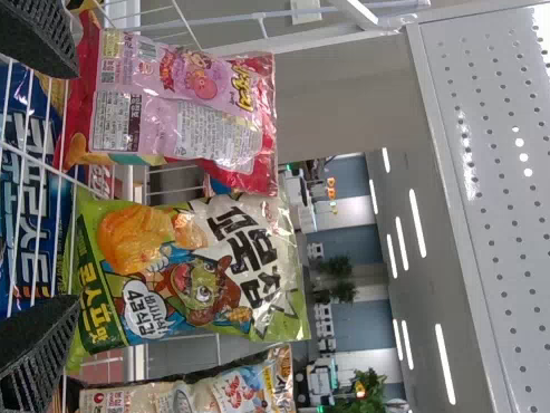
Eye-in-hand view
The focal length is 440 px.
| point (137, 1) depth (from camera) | 1.749 metres |
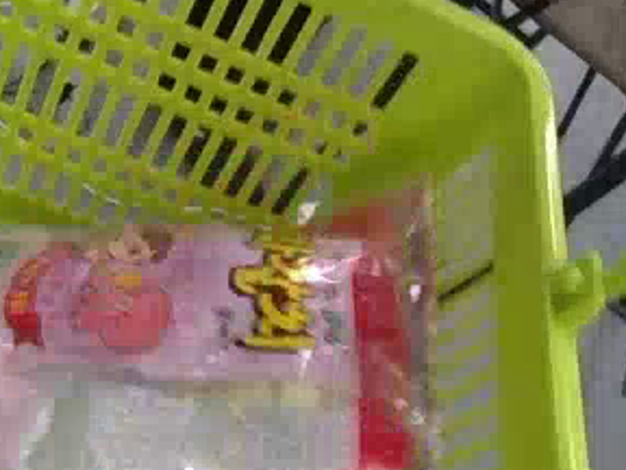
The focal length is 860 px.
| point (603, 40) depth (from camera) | 1.668 metres |
